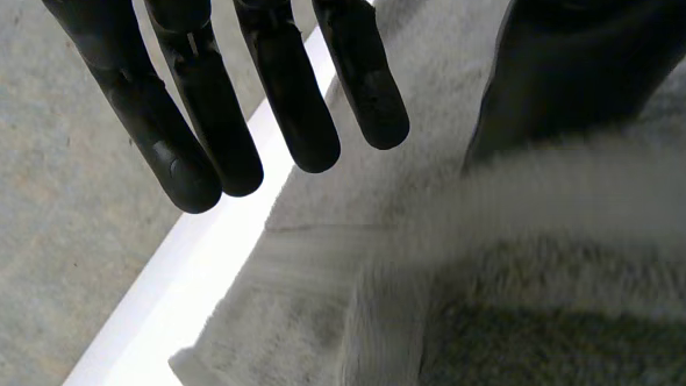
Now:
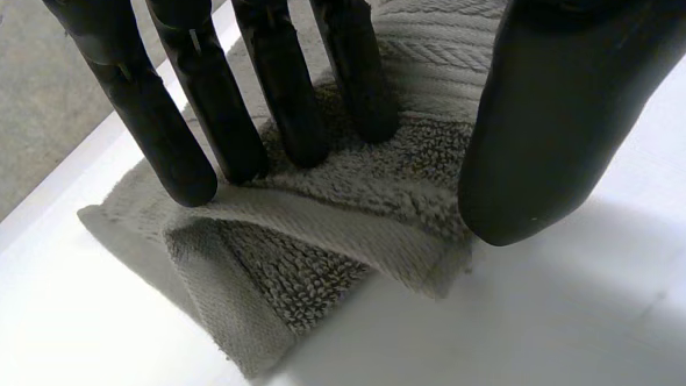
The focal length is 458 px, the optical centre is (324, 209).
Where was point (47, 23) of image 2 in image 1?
[111, 136]
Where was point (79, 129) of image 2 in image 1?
[154, 235]
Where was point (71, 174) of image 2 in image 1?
[153, 288]
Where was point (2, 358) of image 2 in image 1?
out of view
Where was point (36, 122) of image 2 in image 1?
[112, 236]
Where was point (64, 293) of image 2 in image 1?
out of view
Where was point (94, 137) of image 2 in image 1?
[170, 242]
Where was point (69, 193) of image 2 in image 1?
[153, 313]
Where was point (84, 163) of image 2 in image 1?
[164, 274]
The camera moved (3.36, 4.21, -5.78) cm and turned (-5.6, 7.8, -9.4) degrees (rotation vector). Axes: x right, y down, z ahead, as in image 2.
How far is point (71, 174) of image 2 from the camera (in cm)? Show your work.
In image 1: (153, 288)
Lens distortion: small
Corrected for the turn = (153, 288) rotated by (5.6, -7.8, 9.4) degrees = (72, 211)
Parallax in y = 211 - 174 = 37 px
Pixels from centre = 211 - 209 = 2 px
Depth = (focal length · move down - pixels from centre · move ahead) / parallax = (458 · 4.21 - 2 · (-5.78)) / 37 = (1928.18 - (-11.56)) / 37 = 1939.74 / 37 = 52.4 cm
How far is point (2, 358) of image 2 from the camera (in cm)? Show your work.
In image 1: out of view, so can't triangulate
Depth by eye ≈ 28.9 cm
